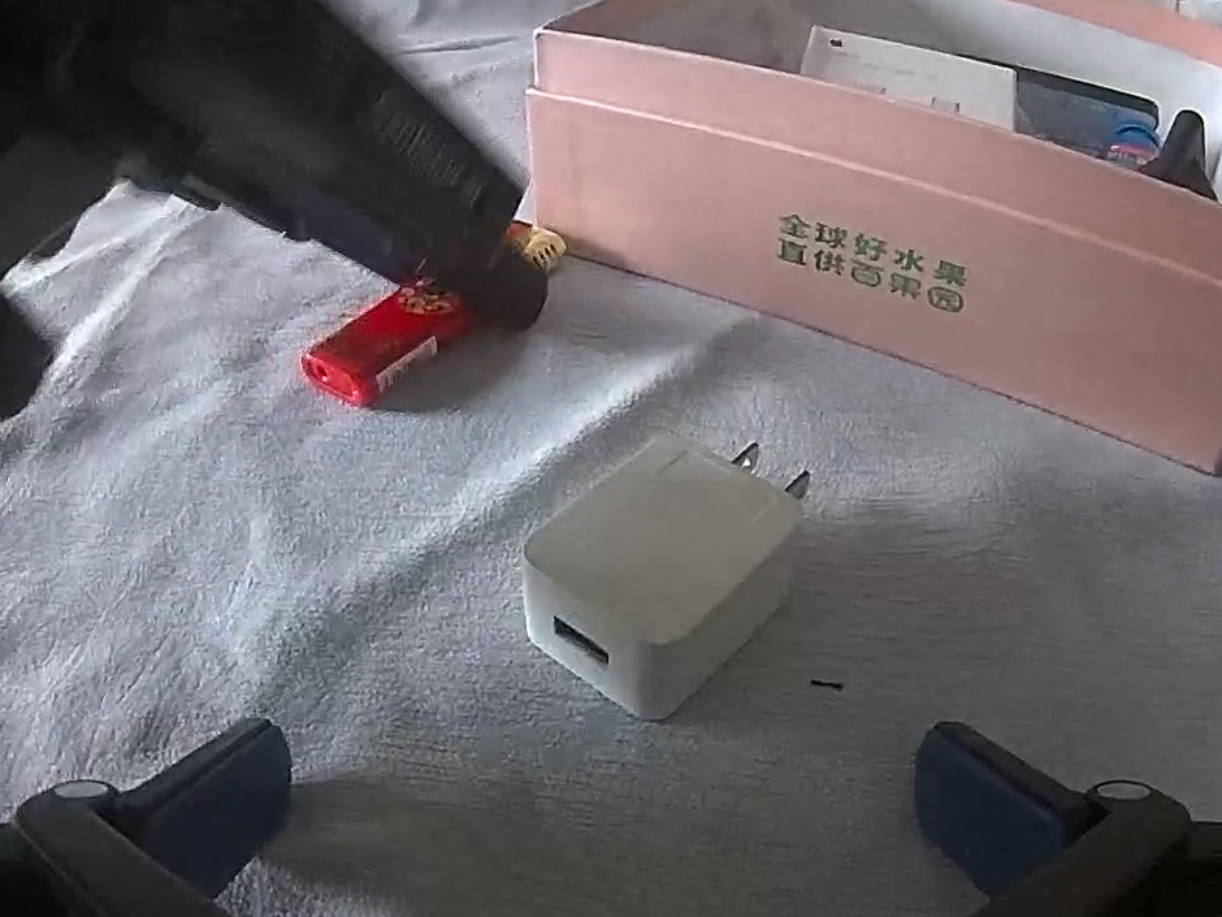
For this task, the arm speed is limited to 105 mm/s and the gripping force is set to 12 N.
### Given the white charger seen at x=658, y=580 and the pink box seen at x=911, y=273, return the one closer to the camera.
white charger

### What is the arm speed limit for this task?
105 mm/s

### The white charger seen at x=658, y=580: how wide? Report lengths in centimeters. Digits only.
4.9

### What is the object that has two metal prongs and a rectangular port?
A white USB charger

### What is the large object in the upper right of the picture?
An open pink box

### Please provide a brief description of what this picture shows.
A white USB charger, a red lighter and an open pink box holding several items rest on a pale cloth, with dark gripper parts visible at the edges of the view.

